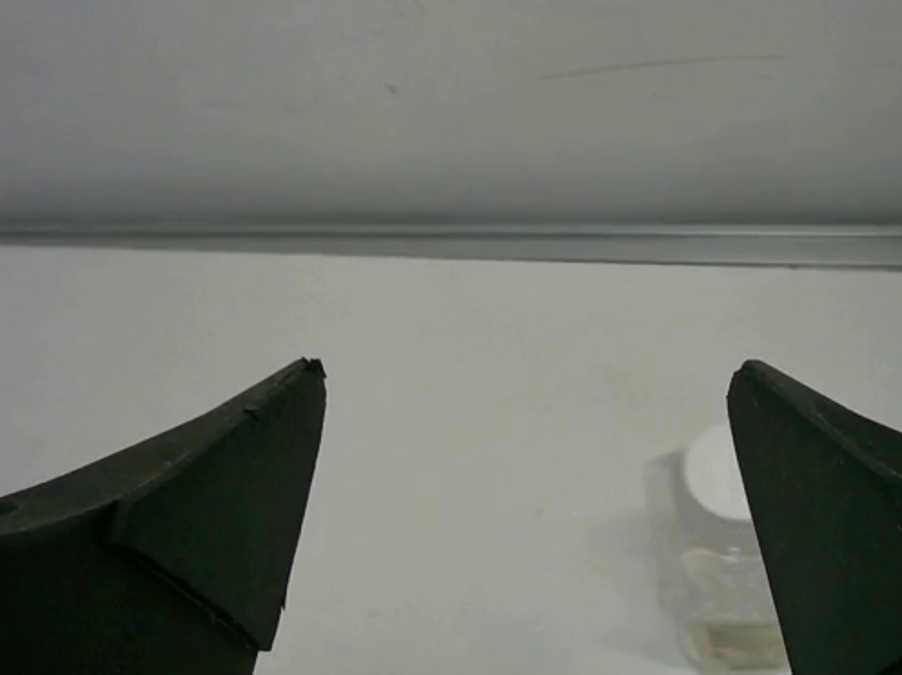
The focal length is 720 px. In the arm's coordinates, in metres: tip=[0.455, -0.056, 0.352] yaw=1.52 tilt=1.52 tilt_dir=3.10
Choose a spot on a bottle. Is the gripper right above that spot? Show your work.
Bottle: pixel (710, 565)
Spot straight below the gripper: (667, 666)
Offset right in the picture: about 0.033 m
Offset up in the picture: about 0.004 m
Picture right, in the arm's axes = (cos(yaw), sin(yaw)) = (cos(1.52), sin(1.52)) = (0.051, 0.999)
Picture up, in the arm's axes = (-sin(yaw), cos(yaw)) = (-0.999, 0.051)
Move = offset right * picture right + offset up * picture up = 0.033 * (0.051, 0.999) + 0.004 * (-0.999, 0.051) = (-0.002, 0.033) m
Target = tip + move = (0.455, -0.056) + (-0.002, 0.033) = (0.453, -0.023) m
Distance to move = sqrt((-0.002)^2 + 0.033^2) = 0.033 m
Lined up (within 0.02 m)? 0.033 >= 0.02, so no
